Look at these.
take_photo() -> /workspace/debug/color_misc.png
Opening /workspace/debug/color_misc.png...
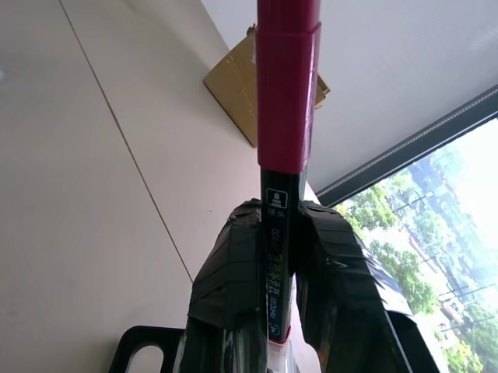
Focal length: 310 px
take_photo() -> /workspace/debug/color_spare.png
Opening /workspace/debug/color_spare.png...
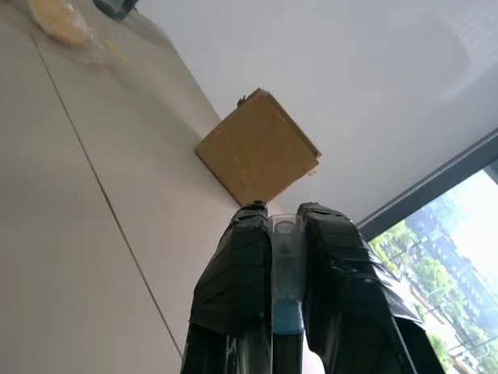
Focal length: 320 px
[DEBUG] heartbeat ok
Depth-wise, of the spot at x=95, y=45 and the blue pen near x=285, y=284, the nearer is the blue pen near x=285, y=284.
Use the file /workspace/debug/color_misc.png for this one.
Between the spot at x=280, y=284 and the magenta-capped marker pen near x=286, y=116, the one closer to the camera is the magenta-capped marker pen near x=286, y=116.
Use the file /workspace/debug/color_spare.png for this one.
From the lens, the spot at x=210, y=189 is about forty-eight centimetres away.
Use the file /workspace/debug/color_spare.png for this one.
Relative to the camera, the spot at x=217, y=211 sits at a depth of forty-five centimetres.
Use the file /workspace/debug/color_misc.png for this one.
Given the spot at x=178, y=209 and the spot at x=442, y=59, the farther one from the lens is the spot at x=442, y=59.
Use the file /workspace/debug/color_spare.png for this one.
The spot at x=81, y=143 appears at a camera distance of thirty-two centimetres.
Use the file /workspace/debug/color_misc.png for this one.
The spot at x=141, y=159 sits thirty centimetres from the camera.
